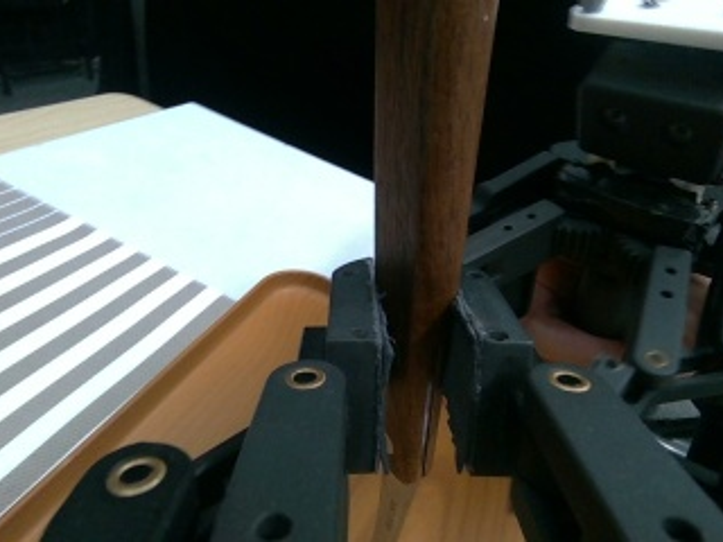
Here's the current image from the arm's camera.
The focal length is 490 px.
In this photo, of the wooden handle at [432, 170] and the point at [175, 283], the more distant one is the point at [175, 283].
In this photo, of the point at [597, 427] and the point at [166, 328], the more distant one is the point at [166, 328].
In this photo, of the point at [211, 71] and the point at [211, 170], the more distant one is the point at [211, 71].
In this photo, of the point at [57, 380] and the point at [683, 127], the more distant one is the point at [57, 380].
The straight-line distance between the point at [683, 127] and the wooden handle at [432, 170] is 4.0 inches.
